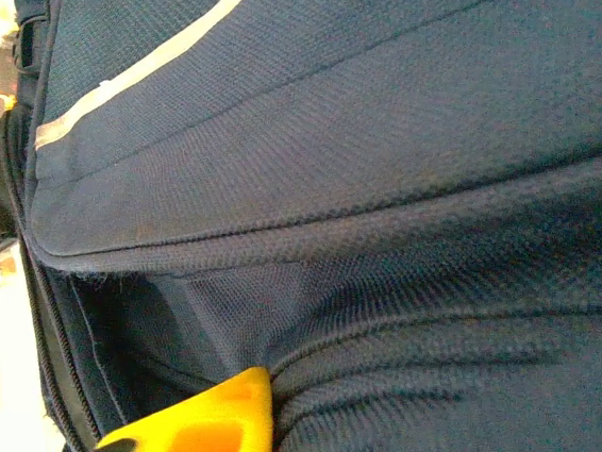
Question: What's the front-to-back distance from the spot at x=316, y=381 to the spot at x=5, y=434, relative to the camera? Roughly is fine.
Answer: 461 millimetres

Question: depth from camera for the spot at x=0, y=44
Roughly is fine.
Answer: 413 millimetres

Question: Camera distance of the spot at x=13, y=280? Roughly is fine.
Answer: 474 millimetres

Question: In three-dimensional space, how far apart are the spot at x=1, y=164 and the spot at x=197, y=448? Roughly is fine.
Answer: 204 millimetres

Question: Kindly provide the distance between the spot at x=316, y=381 and the spot at x=21, y=402. Roughly is fine.
Answer: 566 millimetres

Question: Camera distance of the spot at x=21, y=402? Roughly is fine.
Answer: 485 millimetres

Question: 30 millimetres — is the spot at x=197, y=448 closer than that to the camera? (yes/no)
Answer: no

Question: How far do you reckon the spot at x=13, y=280 is from the spot at x=0, y=44? Roughly is fine.
Answer: 256 millimetres

